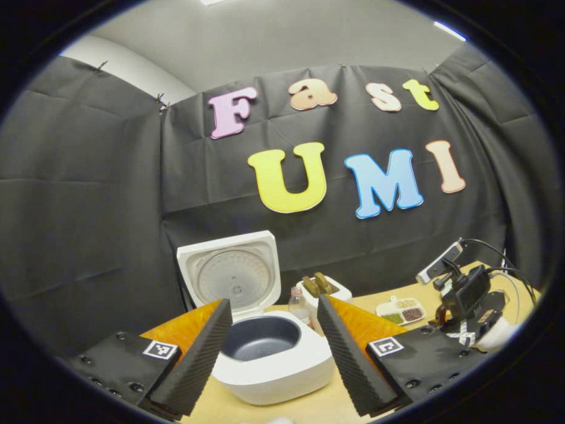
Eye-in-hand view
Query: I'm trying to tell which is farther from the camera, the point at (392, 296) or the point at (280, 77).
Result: the point at (280, 77)
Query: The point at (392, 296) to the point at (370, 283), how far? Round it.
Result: 0.18 m
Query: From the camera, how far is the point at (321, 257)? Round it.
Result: 0.85 m
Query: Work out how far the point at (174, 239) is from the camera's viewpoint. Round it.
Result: 0.88 m
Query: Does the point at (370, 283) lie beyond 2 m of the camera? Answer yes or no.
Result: no
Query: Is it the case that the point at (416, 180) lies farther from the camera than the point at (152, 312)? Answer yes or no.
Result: yes
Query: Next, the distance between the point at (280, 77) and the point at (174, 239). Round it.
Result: 1.21 m
